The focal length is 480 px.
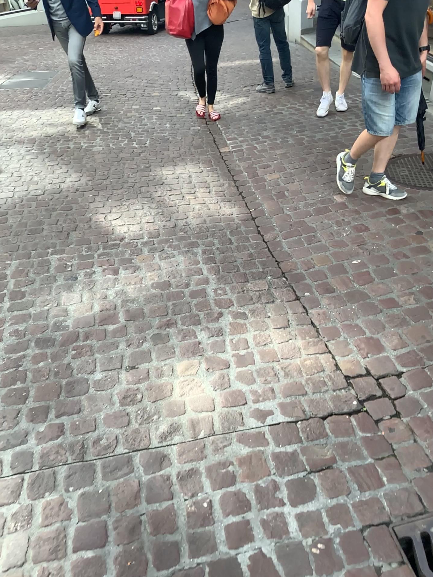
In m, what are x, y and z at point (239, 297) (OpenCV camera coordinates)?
(0.11, 0.05, 2.40)

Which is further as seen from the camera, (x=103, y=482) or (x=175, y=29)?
(x=175, y=29)

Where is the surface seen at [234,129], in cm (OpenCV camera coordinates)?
(18, -154, 467)

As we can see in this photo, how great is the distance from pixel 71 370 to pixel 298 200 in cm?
194

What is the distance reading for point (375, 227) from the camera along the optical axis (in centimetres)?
284

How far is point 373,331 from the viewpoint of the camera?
7.00ft

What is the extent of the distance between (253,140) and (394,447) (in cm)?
328

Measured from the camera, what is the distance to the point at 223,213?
3176 millimetres

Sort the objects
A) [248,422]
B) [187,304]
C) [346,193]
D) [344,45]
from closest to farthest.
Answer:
[248,422]
[187,304]
[344,45]
[346,193]

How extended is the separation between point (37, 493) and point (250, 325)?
1.11 meters

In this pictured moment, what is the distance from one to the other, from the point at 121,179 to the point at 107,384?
2.15 metres

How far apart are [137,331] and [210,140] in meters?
2.73

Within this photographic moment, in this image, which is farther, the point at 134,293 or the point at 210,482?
the point at 134,293

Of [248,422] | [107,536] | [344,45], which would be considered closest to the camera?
[107,536]

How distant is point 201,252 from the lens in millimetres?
2777

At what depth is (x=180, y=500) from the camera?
152cm

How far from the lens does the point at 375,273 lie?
2.48m

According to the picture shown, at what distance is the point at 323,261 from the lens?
2628 millimetres

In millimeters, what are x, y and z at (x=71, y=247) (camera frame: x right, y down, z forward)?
(-854, -239, 2842)

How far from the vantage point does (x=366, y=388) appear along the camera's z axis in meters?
1.88

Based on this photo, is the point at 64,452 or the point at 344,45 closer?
the point at 64,452

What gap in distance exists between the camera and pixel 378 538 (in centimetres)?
143

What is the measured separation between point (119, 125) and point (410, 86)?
3.10 metres
